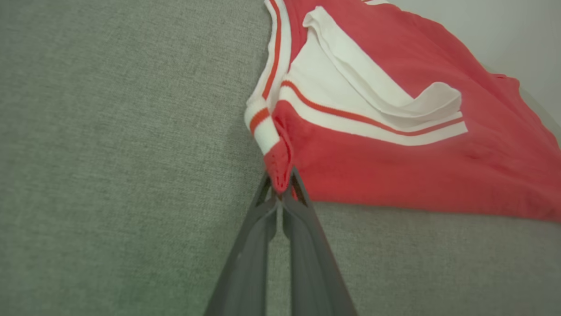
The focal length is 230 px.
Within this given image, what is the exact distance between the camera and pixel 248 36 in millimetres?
171

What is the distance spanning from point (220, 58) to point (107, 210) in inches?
4.37

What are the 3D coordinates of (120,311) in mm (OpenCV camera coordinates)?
(-69, 66, 89)

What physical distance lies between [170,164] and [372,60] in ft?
0.55

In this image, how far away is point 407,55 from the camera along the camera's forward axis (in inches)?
8.70

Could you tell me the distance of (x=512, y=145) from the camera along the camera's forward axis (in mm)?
213

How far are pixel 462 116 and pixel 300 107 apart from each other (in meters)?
0.15

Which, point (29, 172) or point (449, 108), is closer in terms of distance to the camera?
point (29, 172)

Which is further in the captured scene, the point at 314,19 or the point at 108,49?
the point at 314,19

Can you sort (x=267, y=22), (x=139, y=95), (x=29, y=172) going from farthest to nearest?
(x=267, y=22)
(x=139, y=95)
(x=29, y=172)

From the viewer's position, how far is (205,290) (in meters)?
0.10

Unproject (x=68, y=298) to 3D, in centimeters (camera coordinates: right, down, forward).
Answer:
(-8.8, 5.8, 8.4)

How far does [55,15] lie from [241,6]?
0.13 meters

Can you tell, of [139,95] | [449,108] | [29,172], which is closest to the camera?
[29,172]

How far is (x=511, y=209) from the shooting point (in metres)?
0.19

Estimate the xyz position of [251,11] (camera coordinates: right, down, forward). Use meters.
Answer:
(-0.024, -0.123, 0.190)

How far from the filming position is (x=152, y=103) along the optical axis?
0.395 feet

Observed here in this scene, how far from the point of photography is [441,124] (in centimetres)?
18.0

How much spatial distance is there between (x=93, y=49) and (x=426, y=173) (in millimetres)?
228

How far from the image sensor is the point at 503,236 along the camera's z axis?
0.18 m

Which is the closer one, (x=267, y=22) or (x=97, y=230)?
(x=97, y=230)

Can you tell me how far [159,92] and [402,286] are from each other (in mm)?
185

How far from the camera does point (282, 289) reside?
0.365 feet
